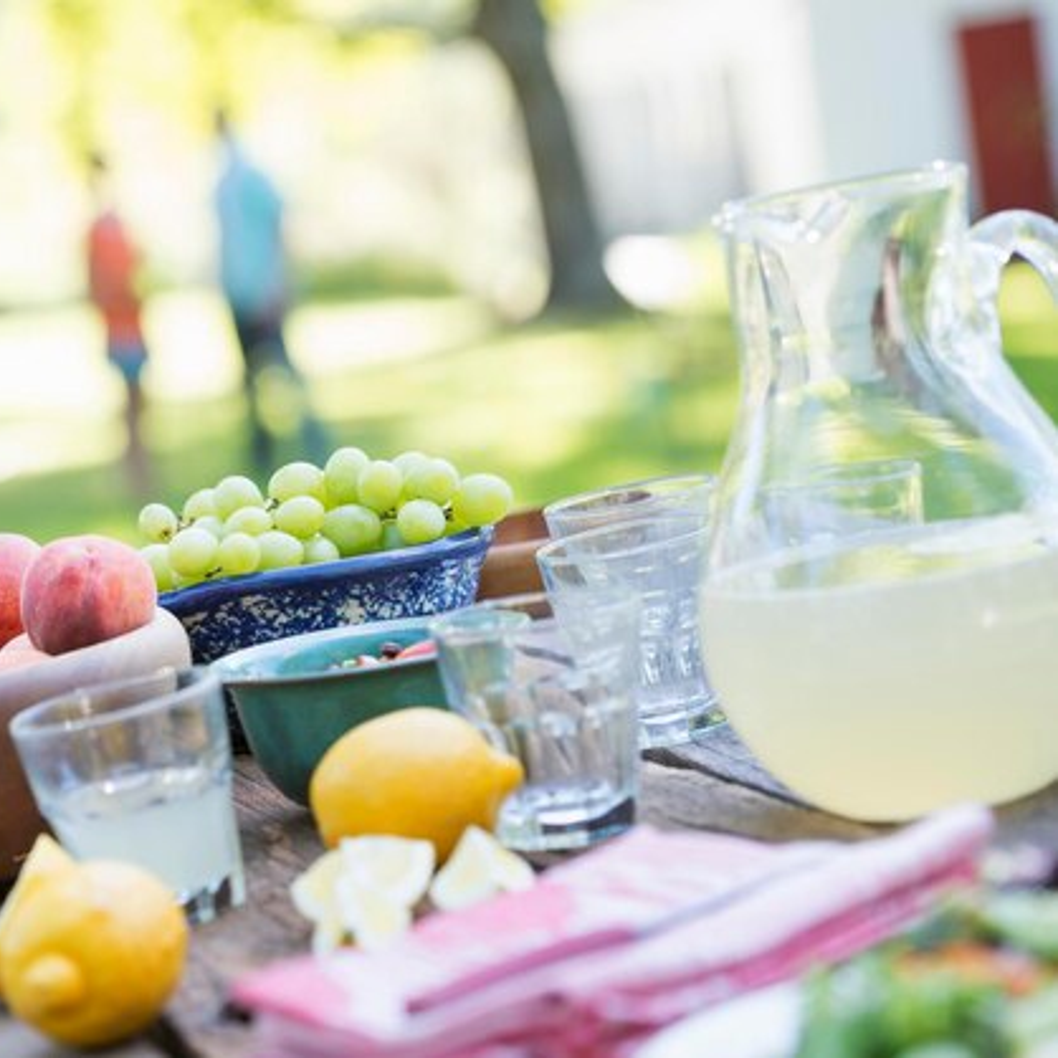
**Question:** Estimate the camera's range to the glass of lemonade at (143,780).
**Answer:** 147.8 cm

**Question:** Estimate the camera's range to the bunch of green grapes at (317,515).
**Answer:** 184.2 cm

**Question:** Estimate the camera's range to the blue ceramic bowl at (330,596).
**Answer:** 180.4 cm

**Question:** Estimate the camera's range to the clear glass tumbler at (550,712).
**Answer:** 150.6 cm

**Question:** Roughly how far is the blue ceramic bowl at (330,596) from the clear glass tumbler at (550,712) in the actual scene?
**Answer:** 31.4 cm

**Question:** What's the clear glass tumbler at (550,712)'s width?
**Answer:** 6.7 cm

